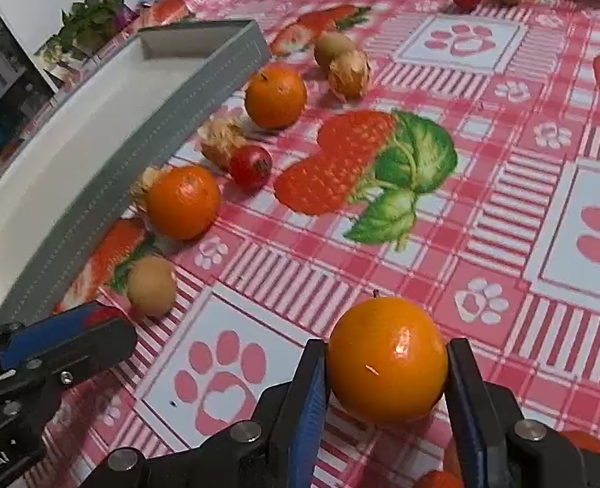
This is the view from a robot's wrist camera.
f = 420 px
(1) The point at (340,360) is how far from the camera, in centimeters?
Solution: Looking through the camera, the point at (340,360) is about 10.4 centimeters away.
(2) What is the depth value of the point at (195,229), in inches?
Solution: The distance between the lens and the point at (195,229) is 8.1 inches.
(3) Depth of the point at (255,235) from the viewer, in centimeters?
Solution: Measured from the camera, the point at (255,235) is 20.2 centimeters away.
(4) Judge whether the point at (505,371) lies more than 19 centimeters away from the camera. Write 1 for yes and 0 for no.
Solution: 0
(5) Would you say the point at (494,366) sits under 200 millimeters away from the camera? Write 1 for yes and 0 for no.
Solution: 1
